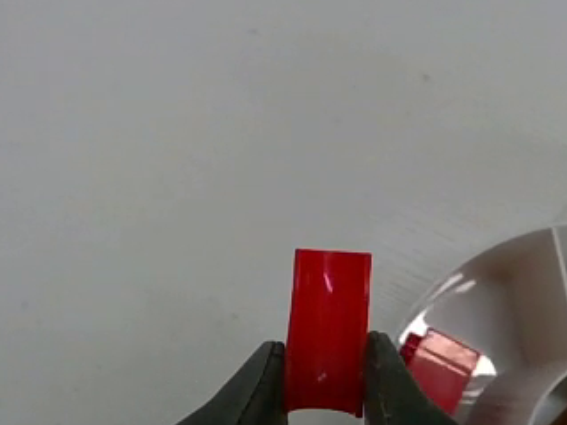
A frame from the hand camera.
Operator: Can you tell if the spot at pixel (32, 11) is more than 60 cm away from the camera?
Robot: No.
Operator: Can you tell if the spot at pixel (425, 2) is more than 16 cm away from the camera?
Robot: Yes.
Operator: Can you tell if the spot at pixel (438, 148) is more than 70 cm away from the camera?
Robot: No.
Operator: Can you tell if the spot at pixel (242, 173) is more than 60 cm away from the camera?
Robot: No.
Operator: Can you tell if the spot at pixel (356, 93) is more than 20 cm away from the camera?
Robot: Yes.
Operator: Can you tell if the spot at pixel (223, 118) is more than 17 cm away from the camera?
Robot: Yes.
